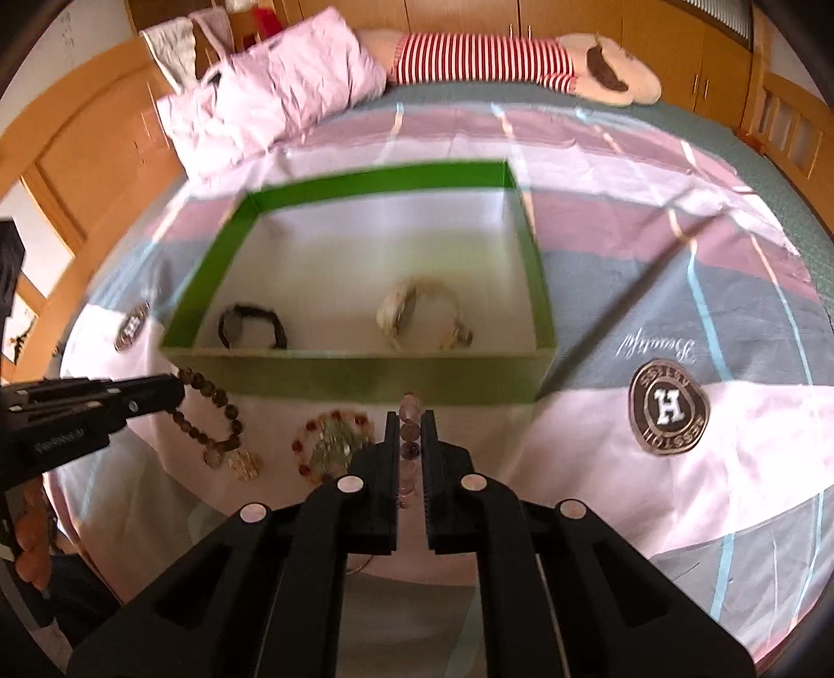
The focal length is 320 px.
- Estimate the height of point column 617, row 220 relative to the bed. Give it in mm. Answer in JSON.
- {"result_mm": 0}
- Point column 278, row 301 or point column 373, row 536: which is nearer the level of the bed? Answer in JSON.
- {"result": "point column 278, row 301"}
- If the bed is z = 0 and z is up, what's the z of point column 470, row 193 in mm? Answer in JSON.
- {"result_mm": 34}
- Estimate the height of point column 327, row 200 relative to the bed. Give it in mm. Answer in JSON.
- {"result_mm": 42}
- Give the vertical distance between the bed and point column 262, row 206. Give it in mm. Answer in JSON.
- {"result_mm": 49}
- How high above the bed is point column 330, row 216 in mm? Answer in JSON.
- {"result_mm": 20}
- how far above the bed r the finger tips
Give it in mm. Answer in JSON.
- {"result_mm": 81}
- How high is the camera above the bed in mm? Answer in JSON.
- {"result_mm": 209}
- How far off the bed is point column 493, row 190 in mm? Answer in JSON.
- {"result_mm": 38}
